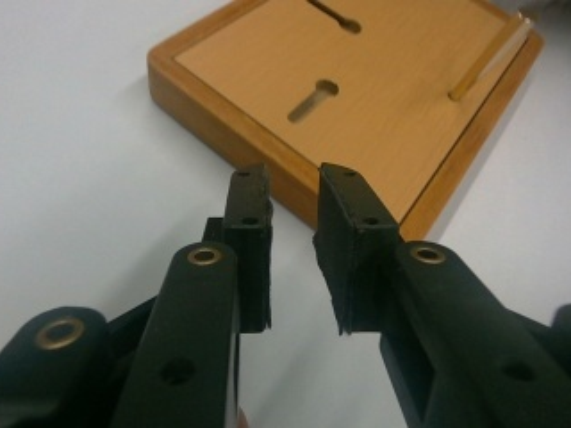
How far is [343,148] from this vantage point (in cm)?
14.3

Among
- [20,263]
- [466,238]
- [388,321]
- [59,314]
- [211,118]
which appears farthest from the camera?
[466,238]

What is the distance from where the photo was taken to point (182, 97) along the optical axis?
14.3 centimetres

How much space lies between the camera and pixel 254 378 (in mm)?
118

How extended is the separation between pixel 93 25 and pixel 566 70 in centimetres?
27.3

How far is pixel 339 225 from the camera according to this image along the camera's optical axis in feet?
0.291

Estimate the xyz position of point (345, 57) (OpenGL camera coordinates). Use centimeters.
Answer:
(2.6, 6.7, -16.8)

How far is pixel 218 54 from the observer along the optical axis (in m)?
0.152

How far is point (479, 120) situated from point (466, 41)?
0.178 ft

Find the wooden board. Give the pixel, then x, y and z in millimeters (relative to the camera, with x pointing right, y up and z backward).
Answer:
(389,98), at (43, 48, -162)

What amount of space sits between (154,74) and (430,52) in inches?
4.98

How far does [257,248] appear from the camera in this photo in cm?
8.0

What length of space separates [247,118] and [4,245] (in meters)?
0.091

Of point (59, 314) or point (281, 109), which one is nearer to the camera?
point (59, 314)

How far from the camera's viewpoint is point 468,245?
0.162 m

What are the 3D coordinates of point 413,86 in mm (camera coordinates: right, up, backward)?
(55, 55, -169)

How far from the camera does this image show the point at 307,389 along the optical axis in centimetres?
12.0

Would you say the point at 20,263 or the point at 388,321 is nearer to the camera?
the point at 388,321
